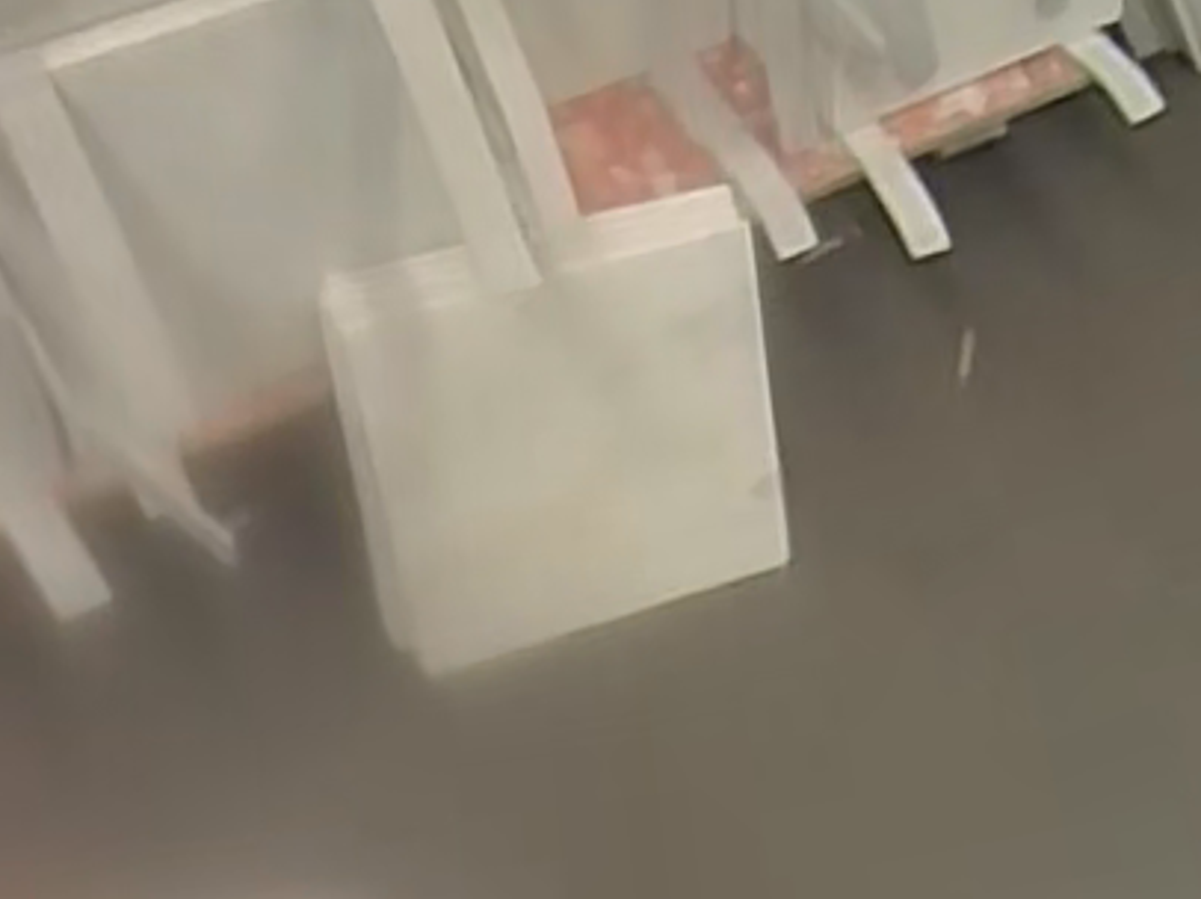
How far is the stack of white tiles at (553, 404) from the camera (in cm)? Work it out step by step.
Endpoints: (353, 484), (770, 387)
Physical size ≈ 31.4 cm
Apparent size = √((770 - 353)² + (484 - 387)²) = 428 px
Focal length ≈ 1870 px
Distance = focal length · physical size / apparent size = 1870 · 31.4 / 428 = 137.2 cm
